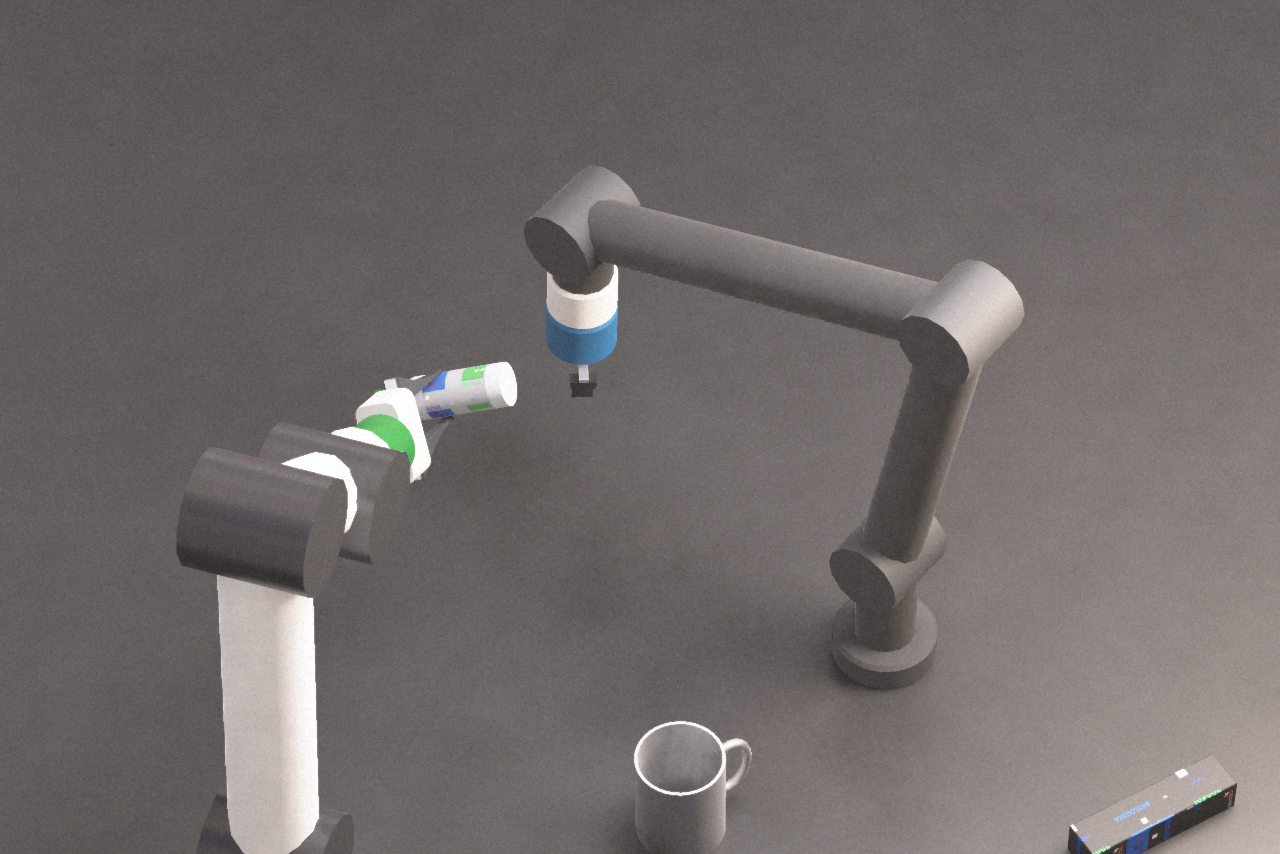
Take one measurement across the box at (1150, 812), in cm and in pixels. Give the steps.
Real span ~ 5.3 cm
Edge pixels: (1139, 791), (1164, 840)
Span in the image = sqrt((1164 - 1139)**2 + (840 - 791)**2) = 55 px
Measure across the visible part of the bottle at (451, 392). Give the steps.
Real span ~ 9.9 cm
Edge pixels: (415, 399), (515, 382)
Span in the image = sqrt((515 - 415)**2 + (399 - 382)**2) = 101 px
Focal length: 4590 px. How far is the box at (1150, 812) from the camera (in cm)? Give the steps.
Distance = focal length * real span / span in the image = 4590 * 5.3 / 55 = 442.3 cm
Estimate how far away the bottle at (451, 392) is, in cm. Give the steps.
Distance = focal length * real span / span in the image = 4590 * 9.9 / 101 = 449.9 cm
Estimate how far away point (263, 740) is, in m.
4.127
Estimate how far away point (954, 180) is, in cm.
508.1
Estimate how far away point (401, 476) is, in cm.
420.3
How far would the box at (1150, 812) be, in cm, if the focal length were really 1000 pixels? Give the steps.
Distance = focal length * real span / span in the image = 1000 * 5.3 / 55 = 96.4 cm
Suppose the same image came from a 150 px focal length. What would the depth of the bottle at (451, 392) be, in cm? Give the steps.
Distance = focal length * real span / span in the image = 150 * 9.9 / 101 = 14.7 cm
